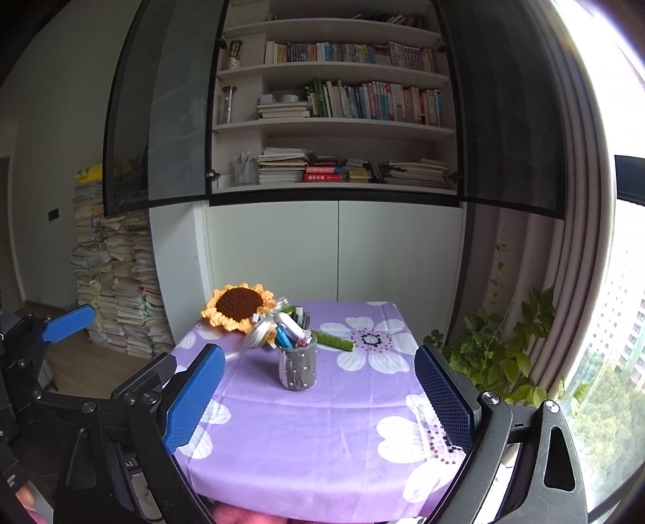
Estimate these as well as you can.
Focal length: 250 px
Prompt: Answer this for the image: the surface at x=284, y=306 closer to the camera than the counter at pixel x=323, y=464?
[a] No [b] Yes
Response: [a] No

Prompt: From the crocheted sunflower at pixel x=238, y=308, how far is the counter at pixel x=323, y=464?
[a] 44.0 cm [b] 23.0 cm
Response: [a] 44.0 cm

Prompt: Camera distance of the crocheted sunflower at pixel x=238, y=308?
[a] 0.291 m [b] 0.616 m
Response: [b] 0.616 m

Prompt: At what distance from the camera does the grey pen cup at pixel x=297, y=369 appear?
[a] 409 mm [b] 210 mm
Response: [a] 409 mm

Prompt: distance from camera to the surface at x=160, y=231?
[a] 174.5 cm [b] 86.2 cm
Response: [b] 86.2 cm

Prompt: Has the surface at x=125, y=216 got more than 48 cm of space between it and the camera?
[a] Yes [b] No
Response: [a] Yes

